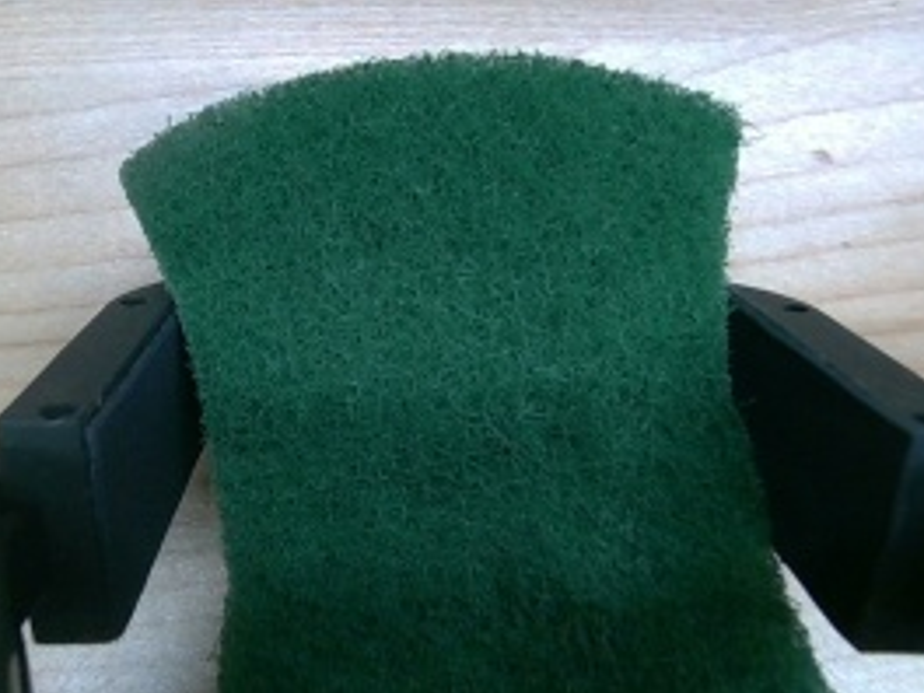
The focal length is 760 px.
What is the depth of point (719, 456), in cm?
7.5
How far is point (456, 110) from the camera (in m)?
0.077
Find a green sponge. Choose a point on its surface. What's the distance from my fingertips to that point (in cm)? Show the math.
Where the fingertips would meet: at (447, 330), depth ≈ 11.2 cm
Green sponge: at (432, 222), depth ≈ 7.5 cm
Ahead = object depth − fingertip depth = 7.5 − 11.2 = -3.7 cm
Right of the fingertips ≈ -0.5 cm
Down from the fingertips ≈ -1.3 cm
Straight-line distance = √(ahead² + right² + down²) = √((-3.7)² + (-0.5)² + (-1.3)²) = 4.0 cm
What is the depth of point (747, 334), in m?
0.086
